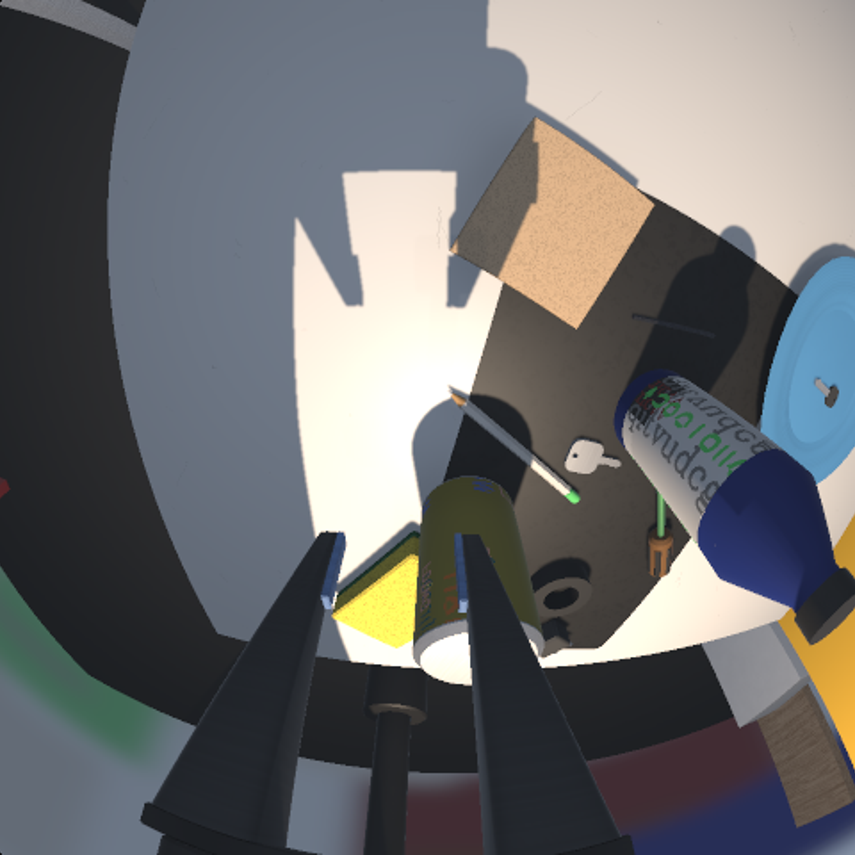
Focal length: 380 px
### Advance the TCP 5 cm along its approach direction: would it remain short of the pencil at pixel (515, 446)?
yes

### How far is the key at pixel (586, 456) beyond where the jaws currently end, along the gripper axis (cm)? Answer in a sentence.
The key at pixel (586, 456) is 11.0 cm ahead.

### How would you describe where the sponge at pixel (383, 595) is, relative to the fingers, on all three gripper axes (cm)? Answer in a sentence.
I'd say 2.6 cm to the left, 14.6 cm down and 8.9 cm forward.

### Move the end effector until it points at the bottle at pixel (738, 499) — how far in each direction, sideways and vertical (cm)? Answer in a sentence.
That's 13.5 cm to the right and 1.5 cm up.

